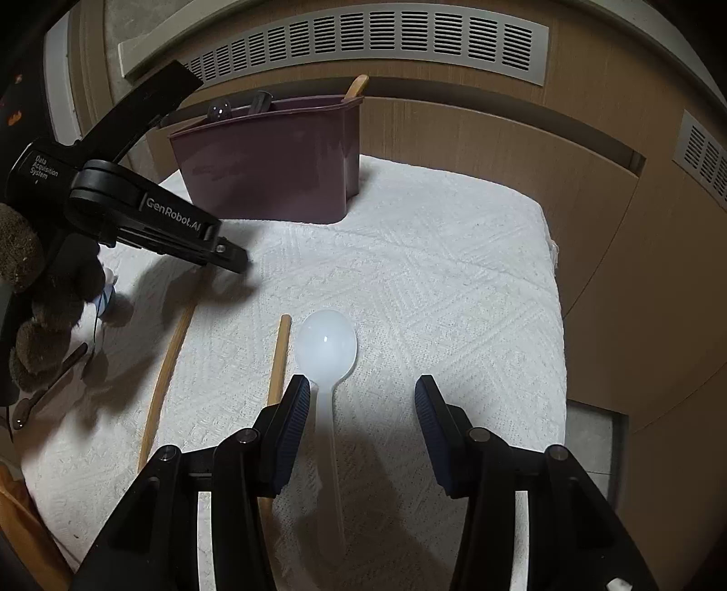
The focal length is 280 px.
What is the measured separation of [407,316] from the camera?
0.172m

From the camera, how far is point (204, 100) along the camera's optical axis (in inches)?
13.24

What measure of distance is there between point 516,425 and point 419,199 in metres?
0.224

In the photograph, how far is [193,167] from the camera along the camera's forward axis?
0.699ft

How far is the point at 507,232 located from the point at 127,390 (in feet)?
1.100

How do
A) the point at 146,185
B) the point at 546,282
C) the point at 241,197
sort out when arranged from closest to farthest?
1. the point at 146,185
2. the point at 546,282
3. the point at 241,197

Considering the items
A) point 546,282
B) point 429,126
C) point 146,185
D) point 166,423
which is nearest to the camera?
point 146,185

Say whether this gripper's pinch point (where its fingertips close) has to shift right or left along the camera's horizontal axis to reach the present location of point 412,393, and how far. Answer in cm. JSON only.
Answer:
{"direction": "right", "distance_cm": 2.5}

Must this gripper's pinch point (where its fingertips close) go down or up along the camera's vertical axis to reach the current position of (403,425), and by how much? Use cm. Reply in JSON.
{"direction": "down", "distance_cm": 2.1}

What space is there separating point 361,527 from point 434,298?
141mm

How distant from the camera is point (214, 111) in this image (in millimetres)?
228

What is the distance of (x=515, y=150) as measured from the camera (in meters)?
0.251

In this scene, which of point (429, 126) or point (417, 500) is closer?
point (417, 500)

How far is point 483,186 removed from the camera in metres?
0.286

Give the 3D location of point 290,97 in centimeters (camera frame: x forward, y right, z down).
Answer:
(31.2, -10.4, -30.7)

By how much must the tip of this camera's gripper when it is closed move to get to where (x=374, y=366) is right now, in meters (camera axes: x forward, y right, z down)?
(0.022, 0.005, -0.005)

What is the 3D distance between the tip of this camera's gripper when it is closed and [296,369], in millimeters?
43

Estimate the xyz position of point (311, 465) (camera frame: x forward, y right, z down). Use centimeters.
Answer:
(11.6, -2.4, 7.4)

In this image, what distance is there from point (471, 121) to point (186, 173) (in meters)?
0.316

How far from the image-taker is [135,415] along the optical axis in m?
0.125

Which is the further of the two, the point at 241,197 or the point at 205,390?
the point at 241,197

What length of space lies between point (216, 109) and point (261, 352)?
0.932 feet

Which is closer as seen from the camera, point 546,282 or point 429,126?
point 546,282

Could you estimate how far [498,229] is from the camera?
9.12 inches

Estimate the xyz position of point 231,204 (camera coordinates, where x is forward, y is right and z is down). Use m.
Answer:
(0.243, -0.129, -0.103)

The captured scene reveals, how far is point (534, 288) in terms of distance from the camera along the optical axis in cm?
18.4

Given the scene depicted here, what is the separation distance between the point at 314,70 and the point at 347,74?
4.9 cm
